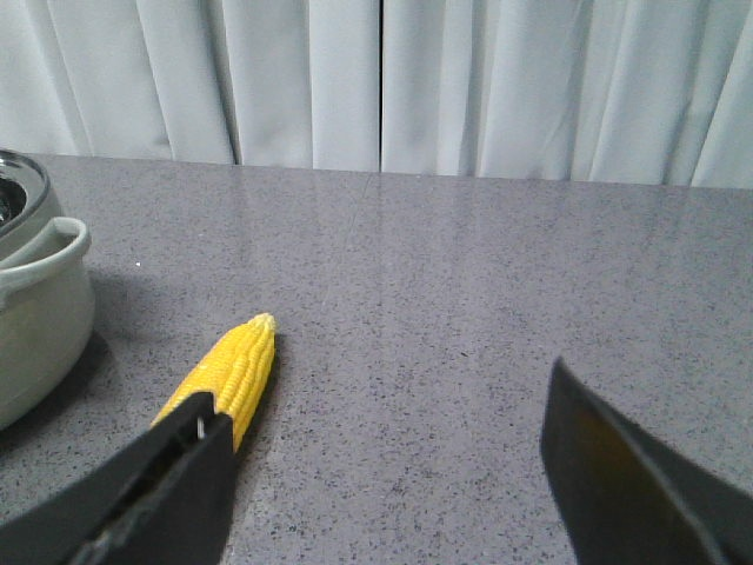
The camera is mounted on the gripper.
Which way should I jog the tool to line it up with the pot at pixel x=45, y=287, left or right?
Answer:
left
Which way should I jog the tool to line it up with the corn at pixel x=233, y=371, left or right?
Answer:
left
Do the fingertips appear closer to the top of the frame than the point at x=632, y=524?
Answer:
yes
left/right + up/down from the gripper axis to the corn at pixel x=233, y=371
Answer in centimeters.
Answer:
left 9.5 centimeters and down 12.2 centimeters
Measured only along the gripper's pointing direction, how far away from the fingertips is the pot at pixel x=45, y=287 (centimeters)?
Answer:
23.7 centimeters
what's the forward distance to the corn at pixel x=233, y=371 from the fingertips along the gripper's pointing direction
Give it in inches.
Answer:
9.0 inches
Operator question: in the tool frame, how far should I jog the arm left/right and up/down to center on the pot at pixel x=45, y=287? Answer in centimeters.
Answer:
left 20.9 centimeters and down 6.8 centimeters
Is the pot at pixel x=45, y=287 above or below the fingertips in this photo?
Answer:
above
